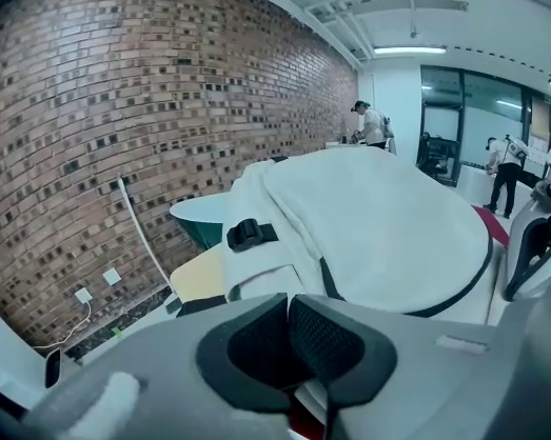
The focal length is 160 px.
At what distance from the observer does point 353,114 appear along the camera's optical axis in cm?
271.3

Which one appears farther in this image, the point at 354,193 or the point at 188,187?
the point at 188,187

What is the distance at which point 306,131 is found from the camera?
175.0 cm

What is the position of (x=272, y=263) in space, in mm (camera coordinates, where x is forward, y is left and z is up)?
(149, 3, -42)

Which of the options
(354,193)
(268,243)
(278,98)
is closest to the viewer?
(268,243)

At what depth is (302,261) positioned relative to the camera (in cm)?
14.8

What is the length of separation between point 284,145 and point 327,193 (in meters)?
1.552

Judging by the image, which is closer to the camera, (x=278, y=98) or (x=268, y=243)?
(x=268, y=243)

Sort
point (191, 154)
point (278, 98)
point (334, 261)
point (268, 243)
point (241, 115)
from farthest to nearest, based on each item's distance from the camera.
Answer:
point (278, 98) > point (241, 115) > point (191, 154) > point (268, 243) > point (334, 261)

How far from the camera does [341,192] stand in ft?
0.636

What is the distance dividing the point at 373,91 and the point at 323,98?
1.902 meters

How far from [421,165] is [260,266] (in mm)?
4116

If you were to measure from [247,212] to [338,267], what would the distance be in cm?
12.2

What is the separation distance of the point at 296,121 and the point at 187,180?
1312mm

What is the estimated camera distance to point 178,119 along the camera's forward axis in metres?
0.811

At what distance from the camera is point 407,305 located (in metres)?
0.103

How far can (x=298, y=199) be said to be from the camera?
19.2 centimetres

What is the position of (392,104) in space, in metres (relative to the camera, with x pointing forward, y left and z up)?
(2.396, -2.433, 2.466)

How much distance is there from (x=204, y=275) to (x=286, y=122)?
1.663 m

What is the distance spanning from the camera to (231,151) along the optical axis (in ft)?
3.785

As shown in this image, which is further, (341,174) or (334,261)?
(341,174)

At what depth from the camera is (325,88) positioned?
5.878 ft

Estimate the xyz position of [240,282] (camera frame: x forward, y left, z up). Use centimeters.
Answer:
(14.4, 3.3, -5.9)
